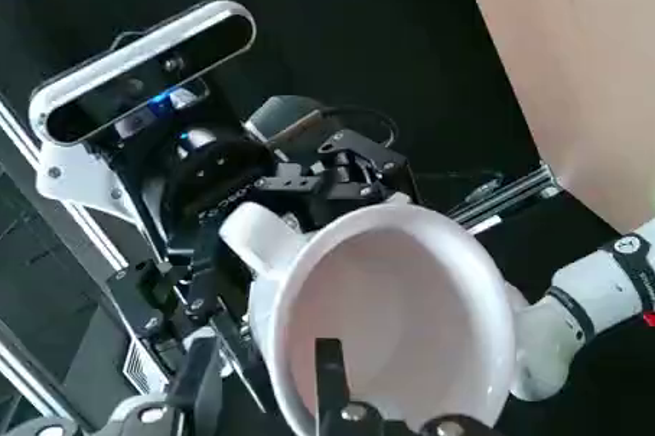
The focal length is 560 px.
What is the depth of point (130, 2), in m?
1.349
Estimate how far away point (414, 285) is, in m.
0.181
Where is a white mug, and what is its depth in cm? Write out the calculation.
Location: (394, 280)
Edges: (252, 332), (506, 292)
Size in the image = √((506 − 252)² + (332 − 292)²) = 257 px
Real size ≈ 7.6 cm
Depth = focal length × real size / size in the image = 560 × 7.6 / 257 = 16.6 cm
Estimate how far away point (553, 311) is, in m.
0.859
